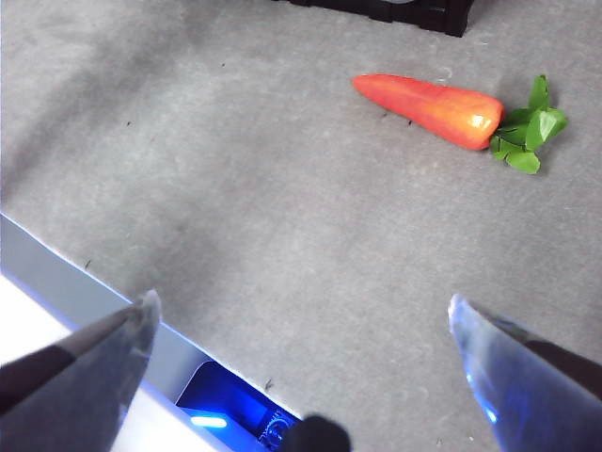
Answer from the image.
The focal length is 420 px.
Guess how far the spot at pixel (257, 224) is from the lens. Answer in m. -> 0.377 m.
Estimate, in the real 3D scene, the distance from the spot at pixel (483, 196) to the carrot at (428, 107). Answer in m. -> 0.083 m.
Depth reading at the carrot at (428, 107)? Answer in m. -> 0.343 m.
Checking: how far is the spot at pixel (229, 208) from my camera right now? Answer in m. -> 0.390 m.
